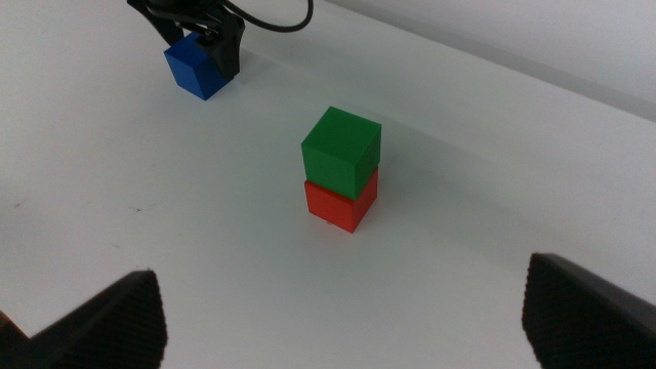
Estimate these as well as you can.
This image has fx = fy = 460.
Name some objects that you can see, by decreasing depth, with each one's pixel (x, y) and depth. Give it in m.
- red cube: [343, 212], 0.421 m
- green cube: [340, 154], 0.369 m

